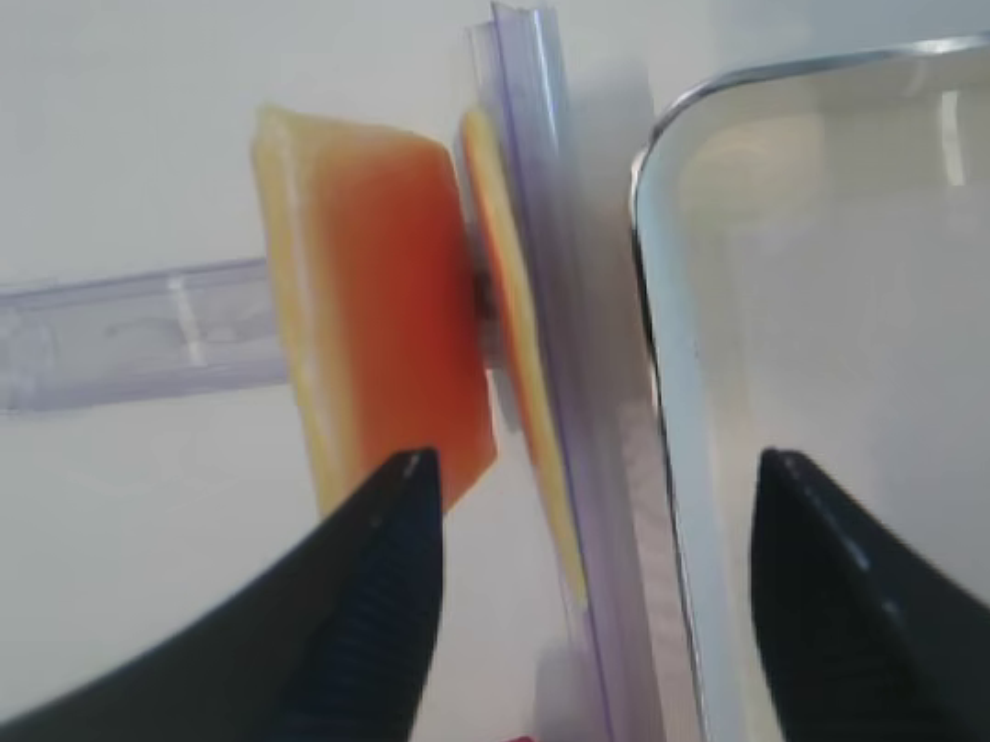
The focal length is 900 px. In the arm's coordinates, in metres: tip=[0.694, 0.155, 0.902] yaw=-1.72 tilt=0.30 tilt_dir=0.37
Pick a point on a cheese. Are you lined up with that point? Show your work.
Cheese: pixel (377, 309)
Spot straight below the gripper: (655, 336)
Gap right in the image ≈ -0.045 m
Gap up in the image ≈ 0.017 m
Image right, in the arm's axes = (cos(yaw), sin(yaw)) = (cos(-1.72), sin(-1.72)) = (-0.149, -0.989)
Image up, in the arm's axes = (-sin(yaw), cos(yaw)) = (0.989, -0.149)
Move = gap right · image right + gap up · image up = -0.045 · (-0.149, -0.989) + 0.017 · (0.989, -0.149) = (0.024, 0.042) m
Goal = tip + move = (0.694, 0.155) + (0.024, 0.042) = (0.718, 0.197) m
Distance to move = √(0.024² + 0.042²) = 0.048 m
Lined up (within 0.02 m)? 0.048 ≥ 0.02, so no
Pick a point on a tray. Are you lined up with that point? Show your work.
Tray: pixel (882, 338)
Spot straight below the gripper: (655, 336)
Gap right in the image ≈ 0.056 m
Gap up in the image ≈ 0.001 m
Image right, in the arm's axes = (cos(yaw), sin(yaw)) = (cos(-1.72), sin(-1.72)) = (-0.149, -0.989)
Image up, in the arm's axes = (-sin(yaw), cos(yaw)) = (0.989, -0.149)
Move = gap right · image right + gap up · image up = 0.056 · (-0.149, -0.989) + 0.001 · (0.989, -0.149) = (-0.007, -0.056) m
Goal = tip + move = (0.694, 0.155) + (-0.007, -0.056) = (0.687, 0.099) m
Distance to move = √((-0.007)² + (-0.056)²) = 0.056 m
Lined up (within 0.02 m)? 0.056 ≥ 0.02, so no
